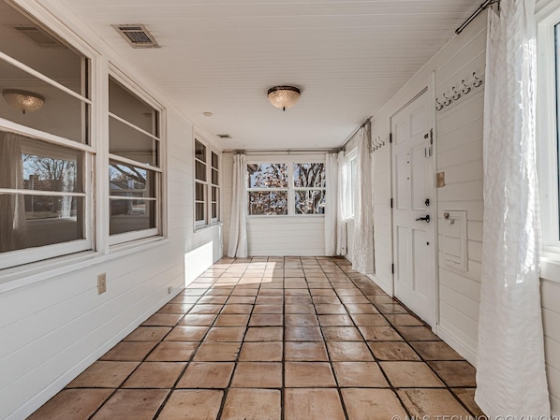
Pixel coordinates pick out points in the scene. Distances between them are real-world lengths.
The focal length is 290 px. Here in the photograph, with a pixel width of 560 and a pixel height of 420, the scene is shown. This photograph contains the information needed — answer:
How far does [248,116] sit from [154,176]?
1551 mm

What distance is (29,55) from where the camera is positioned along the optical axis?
1.66 metres

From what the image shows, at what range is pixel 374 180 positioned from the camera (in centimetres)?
401

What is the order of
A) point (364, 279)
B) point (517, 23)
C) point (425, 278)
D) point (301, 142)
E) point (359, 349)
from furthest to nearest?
point (301, 142), point (364, 279), point (425, 278), point (359, 349), point (517, 23)

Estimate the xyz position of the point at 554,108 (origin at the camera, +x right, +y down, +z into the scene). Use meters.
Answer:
(1.36, -0.50, 1.43)

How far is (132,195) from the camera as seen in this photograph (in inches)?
109

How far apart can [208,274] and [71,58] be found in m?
3.31

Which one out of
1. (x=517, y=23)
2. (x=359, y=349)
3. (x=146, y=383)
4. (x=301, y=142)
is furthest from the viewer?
(x=301, y=142)

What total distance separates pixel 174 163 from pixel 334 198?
3.54 metres

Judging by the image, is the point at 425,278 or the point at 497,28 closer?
the point at 497,28

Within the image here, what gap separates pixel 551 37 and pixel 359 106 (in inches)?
88.6

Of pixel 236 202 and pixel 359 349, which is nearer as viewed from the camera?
pixel 359 349

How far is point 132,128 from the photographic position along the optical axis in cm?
276

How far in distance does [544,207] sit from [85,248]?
2.77m

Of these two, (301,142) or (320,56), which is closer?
(320,56)

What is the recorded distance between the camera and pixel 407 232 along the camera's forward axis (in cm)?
301

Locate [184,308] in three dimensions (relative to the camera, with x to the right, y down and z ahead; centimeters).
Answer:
(-101, 103, 310)

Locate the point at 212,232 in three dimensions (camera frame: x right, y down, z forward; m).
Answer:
(-1.24, 0.41, 5.38)

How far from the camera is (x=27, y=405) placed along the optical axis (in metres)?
1.53

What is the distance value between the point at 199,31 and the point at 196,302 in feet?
8.55

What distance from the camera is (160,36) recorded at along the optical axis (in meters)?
2.11

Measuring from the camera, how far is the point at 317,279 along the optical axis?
423cm

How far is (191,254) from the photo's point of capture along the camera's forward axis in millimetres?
4131
